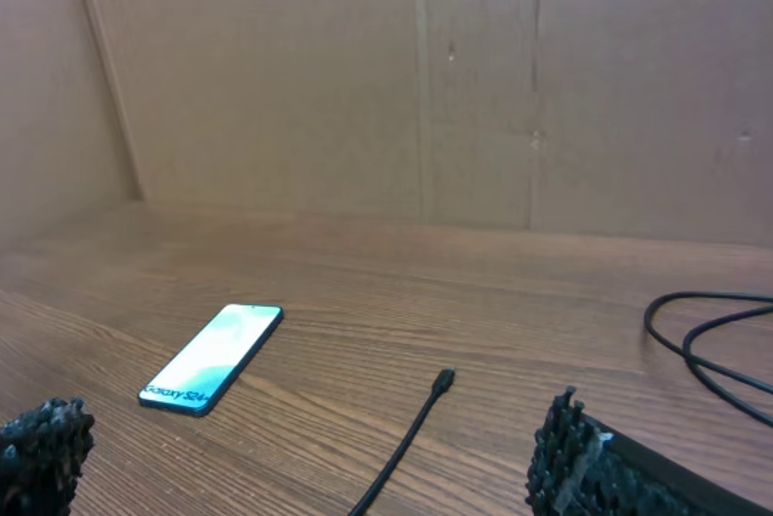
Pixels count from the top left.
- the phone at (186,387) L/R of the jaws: left
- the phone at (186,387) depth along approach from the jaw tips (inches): 9.8
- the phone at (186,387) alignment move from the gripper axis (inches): left: 4.6, down: 8.0
